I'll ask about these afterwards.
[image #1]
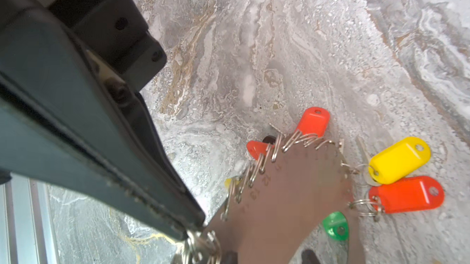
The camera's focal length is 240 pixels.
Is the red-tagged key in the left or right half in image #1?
right
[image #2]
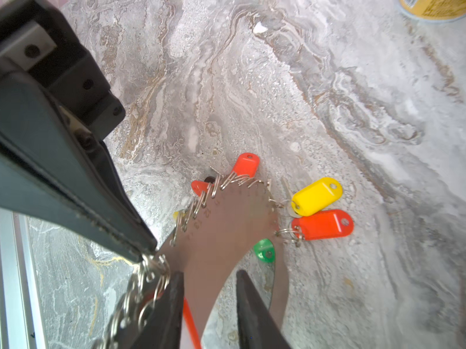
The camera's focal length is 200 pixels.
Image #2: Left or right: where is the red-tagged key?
right
